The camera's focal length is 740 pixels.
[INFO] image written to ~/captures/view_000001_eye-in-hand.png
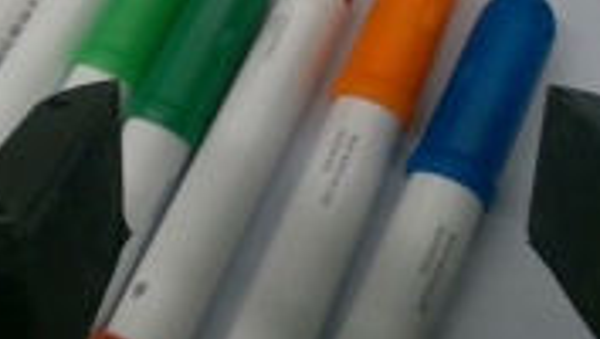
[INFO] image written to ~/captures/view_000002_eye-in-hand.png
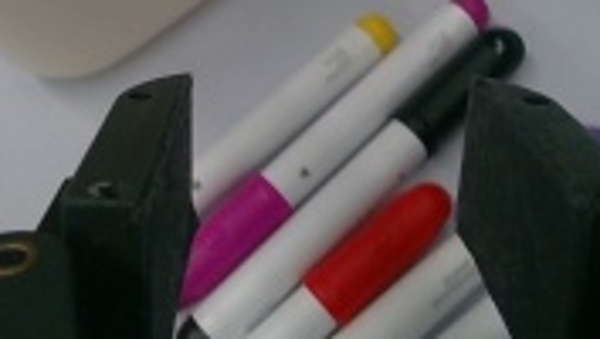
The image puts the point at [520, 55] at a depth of 22.6cm.
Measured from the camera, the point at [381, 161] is 21.7cm away.
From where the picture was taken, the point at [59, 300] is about 6.3cm away.
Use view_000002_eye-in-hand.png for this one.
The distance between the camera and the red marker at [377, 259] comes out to 20.8cm.
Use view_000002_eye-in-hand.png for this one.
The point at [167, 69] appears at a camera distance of 25.0cm.
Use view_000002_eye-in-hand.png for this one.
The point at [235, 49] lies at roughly 25.0cm from the camera.
